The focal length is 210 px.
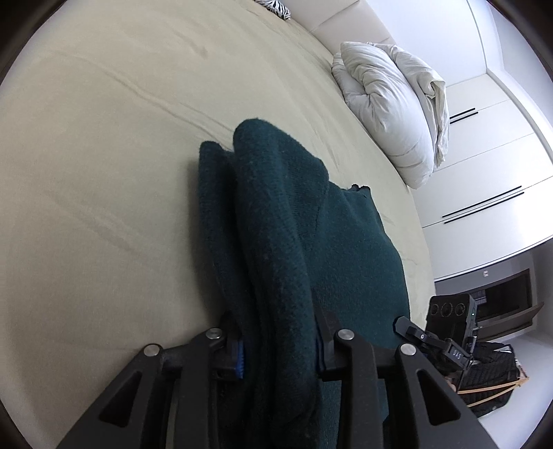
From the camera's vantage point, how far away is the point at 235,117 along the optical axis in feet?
0.511

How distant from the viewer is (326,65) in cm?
72.2

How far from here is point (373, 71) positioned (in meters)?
0.521

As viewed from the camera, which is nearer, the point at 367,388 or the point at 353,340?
the point at 367,388

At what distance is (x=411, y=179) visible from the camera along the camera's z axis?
2.779 feet

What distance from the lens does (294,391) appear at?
0.064m

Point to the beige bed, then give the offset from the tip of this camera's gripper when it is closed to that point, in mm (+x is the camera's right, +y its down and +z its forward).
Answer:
(103, 172), offset (-82, -66, -58)

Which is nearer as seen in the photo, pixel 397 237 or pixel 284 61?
pixel 284 61

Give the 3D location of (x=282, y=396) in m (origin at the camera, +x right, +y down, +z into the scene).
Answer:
(0.002, 0.061, 0.065)

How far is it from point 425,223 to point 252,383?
214.1 cm

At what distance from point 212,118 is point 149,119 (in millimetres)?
51

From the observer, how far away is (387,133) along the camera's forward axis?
1.891ft

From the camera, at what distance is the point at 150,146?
0.095 m

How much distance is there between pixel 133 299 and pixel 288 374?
69 mm

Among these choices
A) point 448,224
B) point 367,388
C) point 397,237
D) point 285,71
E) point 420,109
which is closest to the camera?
point 367,388

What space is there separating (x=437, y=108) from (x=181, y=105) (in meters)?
0.884

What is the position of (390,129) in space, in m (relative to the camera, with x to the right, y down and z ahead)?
(0.377, -0.360, 0.561)

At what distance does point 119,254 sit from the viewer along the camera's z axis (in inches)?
2.86
